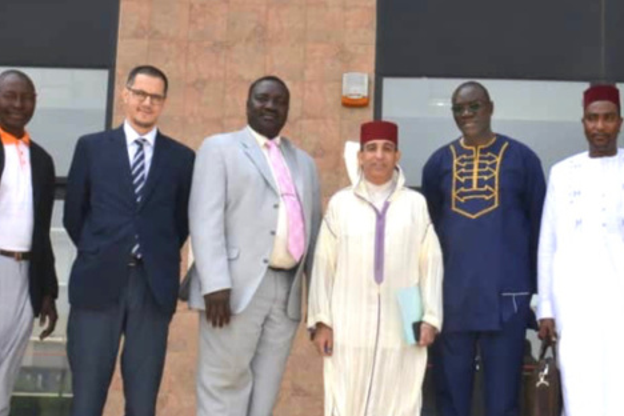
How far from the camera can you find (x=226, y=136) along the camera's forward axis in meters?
5.61

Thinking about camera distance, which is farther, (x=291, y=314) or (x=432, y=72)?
(x=432, y=72)

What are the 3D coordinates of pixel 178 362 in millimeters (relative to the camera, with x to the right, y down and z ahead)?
(-954, 1099, 8428)

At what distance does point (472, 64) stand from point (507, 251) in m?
3.46

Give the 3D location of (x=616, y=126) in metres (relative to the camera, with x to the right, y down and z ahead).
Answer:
(1.45, -0.39, 5.54)

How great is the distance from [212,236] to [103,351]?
71cm

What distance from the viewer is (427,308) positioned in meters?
5.43

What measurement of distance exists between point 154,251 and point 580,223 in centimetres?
198

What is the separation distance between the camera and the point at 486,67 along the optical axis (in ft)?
28.7

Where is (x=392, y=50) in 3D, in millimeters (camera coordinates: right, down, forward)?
(599, -1167, 8775)

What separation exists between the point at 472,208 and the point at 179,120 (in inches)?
143

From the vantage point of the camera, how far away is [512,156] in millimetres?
5650

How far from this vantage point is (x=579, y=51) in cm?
869

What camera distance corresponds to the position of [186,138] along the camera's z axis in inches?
343

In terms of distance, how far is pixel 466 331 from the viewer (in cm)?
548

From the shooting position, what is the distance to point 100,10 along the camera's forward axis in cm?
901

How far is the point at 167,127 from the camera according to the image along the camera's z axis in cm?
873

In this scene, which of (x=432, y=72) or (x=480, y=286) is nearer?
(x=480, y=286)

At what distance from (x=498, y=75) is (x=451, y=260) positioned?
3457 millimetres

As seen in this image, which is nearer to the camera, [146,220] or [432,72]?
[146,220]

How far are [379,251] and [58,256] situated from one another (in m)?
3.96
